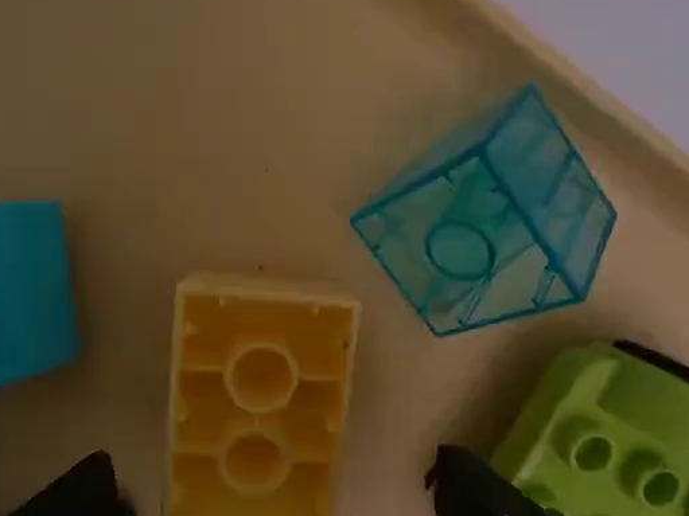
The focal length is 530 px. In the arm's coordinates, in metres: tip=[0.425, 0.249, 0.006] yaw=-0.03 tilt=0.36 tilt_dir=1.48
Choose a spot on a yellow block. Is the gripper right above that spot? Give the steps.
Yellow block: at (253, 511)
Where the gripper would land: (277, 472)
Gap right in the picture ≈ -0.005 m
Gap up in the picture ≈ -0.008 m
Picture right, in the arm's axes = (cos(yaw), sin(yaw)) = (cos(-0.03), sin(-0.03)) = (1.000, -0.030)
Picture up, in the arm's axes = (-sin(yaw), cos(yaw)) = (0.030, 1.000)
Move = gap right × picture right + gap up × picture up = -0.005 × (1.000, -0.030) + (-0.008) × (0.030, 1.000) = (-0.005, -0.008) m
New position = tip + move = (0.425, 0.249) + (-0.005, -0.008) = (0.420, 0.241) m
Distance to move = √((-0.005)² + (-0.008)²) = 0.009 m
Lined up (within 0.02 m)? 0.009 < 0.02, so yes
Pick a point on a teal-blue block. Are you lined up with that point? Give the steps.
Teal-blue block: at (2, 296)
Where the gripper would land: (277, 472)
Gap right in the picture ≈ -0.049 m
Gap up in the picture ≈ 0.034 m
Picture right, in the arm's axes = (cos(yaw), sin(yaw)) = (cos(-0.03), sin(-0.03)) = (1.000, -0.030)
Picture up, in the arm's axes = (-sin(yaw), cos(yaw)) = (0.030, 1.000)
Move = gap right × picture right + gap up × picture up = -0.049 × (1.000, -0.030) + 0.034 × (0.030, 1.000) = (-0.048, 0.035) m
New position = tip + move = (0.425, 0.249) + (-0.048, 0.035) = (0.377, 0.284) m
Distance to move = √((-0.048)² + 0.035²) = 0.059 m
Lined up (within 0.02 m)? 0.059 ≥ 0.02, so no
